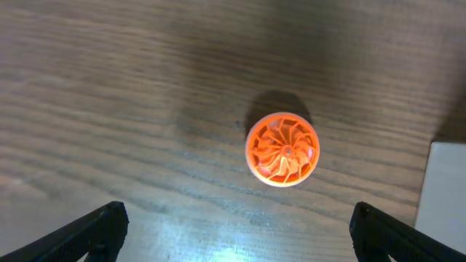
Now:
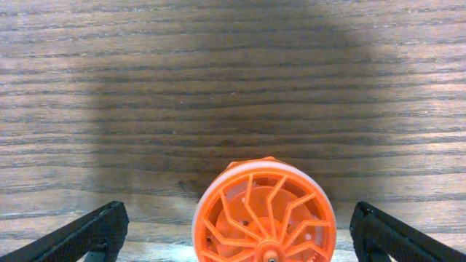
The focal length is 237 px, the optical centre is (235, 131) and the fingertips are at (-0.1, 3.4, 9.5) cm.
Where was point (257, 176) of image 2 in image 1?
[286, 118]
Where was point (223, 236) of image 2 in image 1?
[264, 143]
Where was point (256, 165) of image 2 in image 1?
[285, 113]
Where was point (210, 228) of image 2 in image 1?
[258, 139]
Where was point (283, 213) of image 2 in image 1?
[295, 137]
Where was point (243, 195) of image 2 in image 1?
[277, 126]
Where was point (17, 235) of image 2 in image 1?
[139, 131]
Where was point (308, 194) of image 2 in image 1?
[307, 132]
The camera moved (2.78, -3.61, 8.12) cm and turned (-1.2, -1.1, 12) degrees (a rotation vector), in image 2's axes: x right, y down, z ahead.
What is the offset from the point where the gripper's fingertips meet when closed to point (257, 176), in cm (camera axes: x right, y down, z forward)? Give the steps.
Same point in image 1: (286, 118)
Lens distortion: small
Without the rotation = (286, 118) rotated by (1.2, 1.1, -12) degrees = (286, 102)
Parallax in y = 102 − 176 = -74 px
Pixels from centre = 102 − 131 = -29 px
Depth = (focal length × move down − pixels from centre × move ahead) / parallax = (237 × (-3.61) − (-29) × 8.12) / (-74) = (-855.57 − (-235.48)) / (-74) = -620.09 / (-74) = 8.4 cm
Right of the camera = (x − centre x) × depth / focal length = (257 − 235) × 8.4 / 237 = 0.8 cm
Down from the camera = (y − centre y) × depth / focal length = (176 − 131) × 8.4 / 237 = 1.6 cm
From the fingertips = (right, down, depth) − fingertips = (0.8, 1.6, 8.4) − (-0.1, 3.4, 9.5) = (0.9, -1.8, -1.1) cm
Between the fingers? no
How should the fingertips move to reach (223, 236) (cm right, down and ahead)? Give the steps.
Same point in image 1: (264, 143)
Lens distortion: small
Without the rotation = (264, 143) rotated by (1.2, 1.1, -12) degrees = (270, 131)
Parallax in y = 131 − 236 = -105 px
Pixels from centre = 131 − 131 = 0 px
Depth = (focal length × move down − pixels from centre × move ahead) / parallax = (237 × (-3.61) − 0 × 8.12) / (-105) = (-855.57 − 0) / (-105) = -855.57 / (-105) = 8.1 cm
Right of the camera = (x − centre x) × depth / focal length = (223 − 235) × 8.1 / 237 = -0.4 cm
Down from the camera = (y − centre y) × depth / focal length = (236 − 131) × 8.1 / 237 = 3.6 cm
From the fingertips = (right, down, depth) − fingertips = (-0.4, 3.6, 8.1) − (-0.1, 3.4, 9.5) = (-0.3, 0.2, -1.4) cm
Between the fingers? yes
